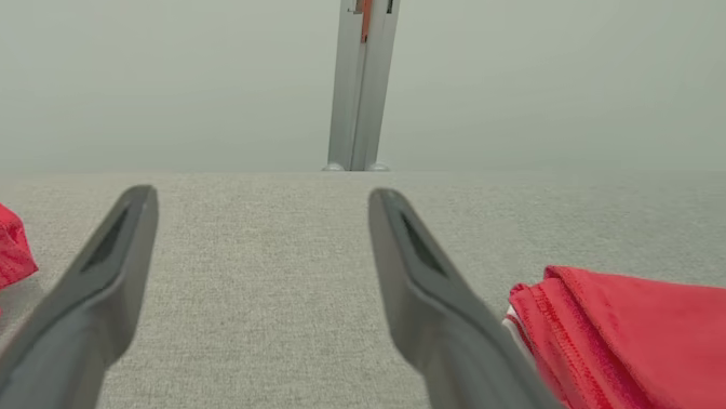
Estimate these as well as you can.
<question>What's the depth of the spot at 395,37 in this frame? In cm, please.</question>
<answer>75.3 cm</answer>
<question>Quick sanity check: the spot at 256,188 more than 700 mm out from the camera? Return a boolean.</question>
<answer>false</answer>
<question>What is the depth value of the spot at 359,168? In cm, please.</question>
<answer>84.3 cm</answer>
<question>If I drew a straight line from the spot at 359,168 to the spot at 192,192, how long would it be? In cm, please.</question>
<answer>43.4 cm</answer>
